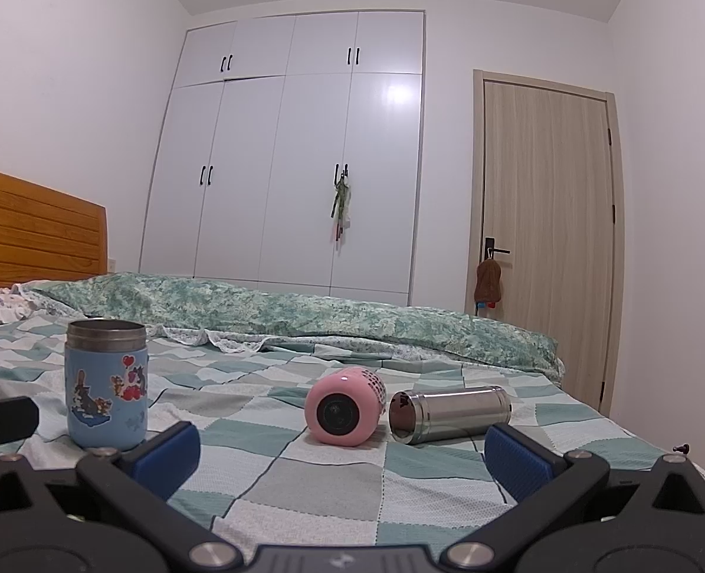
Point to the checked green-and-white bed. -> 320,491
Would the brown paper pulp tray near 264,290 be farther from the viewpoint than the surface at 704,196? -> This image doesn't seem to have a brown paper pulp tray in it.
